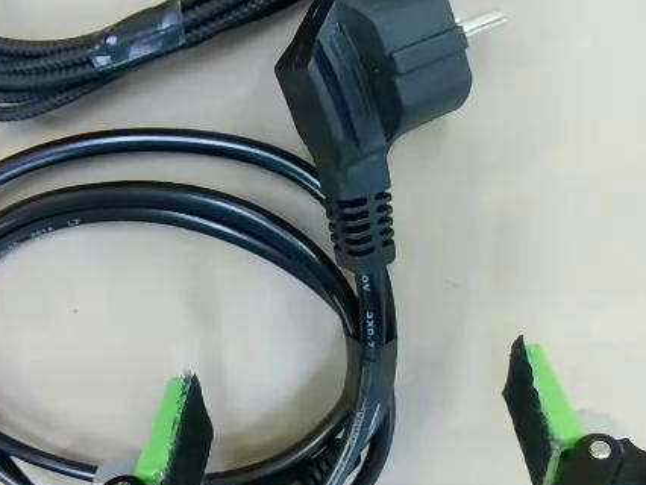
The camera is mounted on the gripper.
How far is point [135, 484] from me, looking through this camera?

9.5 centimetres

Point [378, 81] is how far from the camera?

11.0 centimetres

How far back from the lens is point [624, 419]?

18.9 centimetres

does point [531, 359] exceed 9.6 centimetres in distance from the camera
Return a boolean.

true

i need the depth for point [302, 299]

16.5 centimetres

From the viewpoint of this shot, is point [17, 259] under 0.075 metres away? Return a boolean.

false

